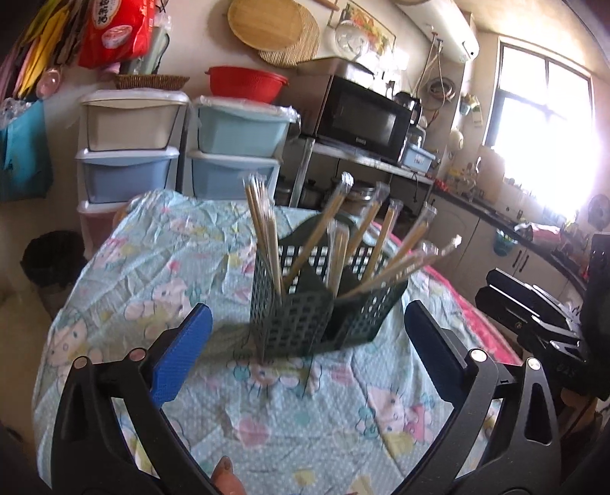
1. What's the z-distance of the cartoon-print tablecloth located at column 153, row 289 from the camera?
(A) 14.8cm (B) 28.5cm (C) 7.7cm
B
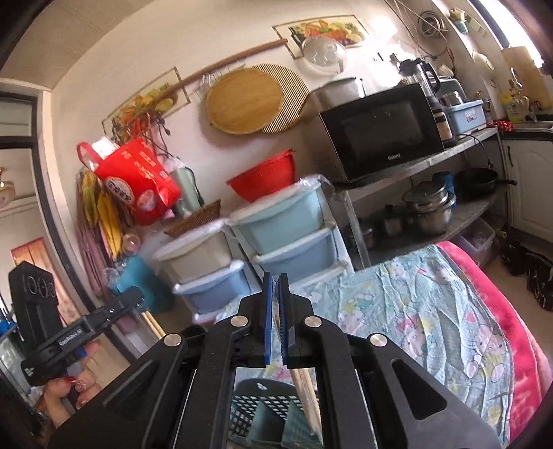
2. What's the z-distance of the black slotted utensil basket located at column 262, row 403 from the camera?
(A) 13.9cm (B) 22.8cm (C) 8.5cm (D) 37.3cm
B
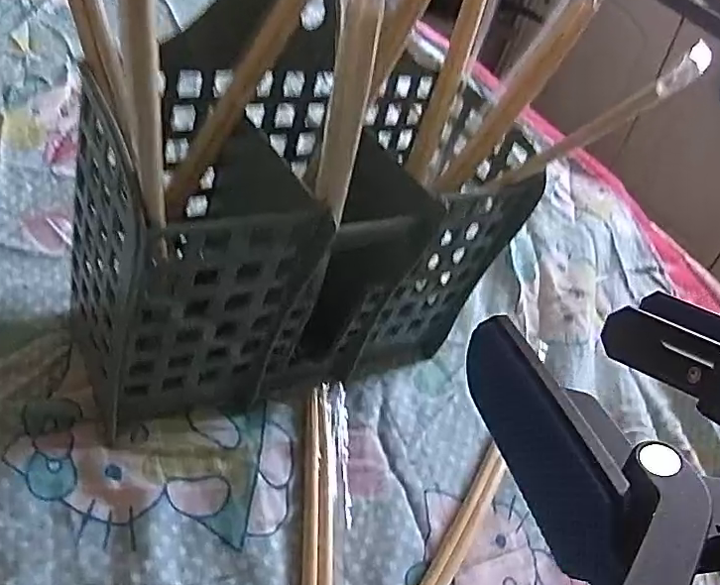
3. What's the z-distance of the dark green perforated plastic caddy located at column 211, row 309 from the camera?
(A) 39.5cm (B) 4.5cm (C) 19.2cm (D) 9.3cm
C
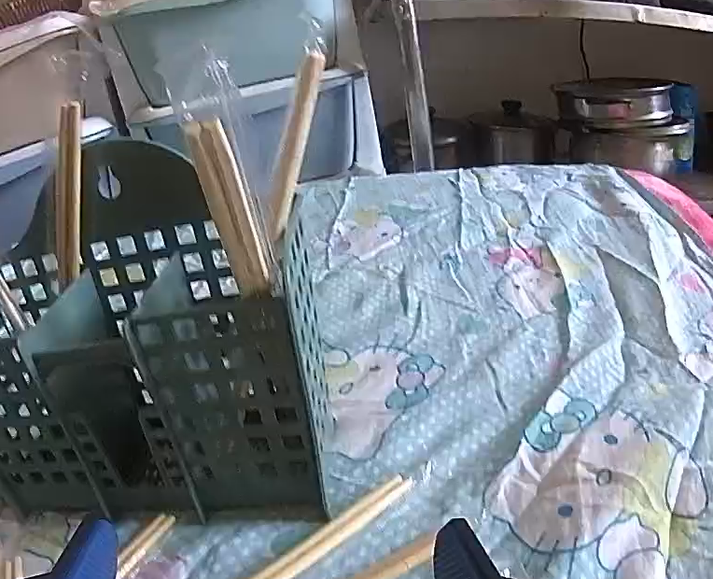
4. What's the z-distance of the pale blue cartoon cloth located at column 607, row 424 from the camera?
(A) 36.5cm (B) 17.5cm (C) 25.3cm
C
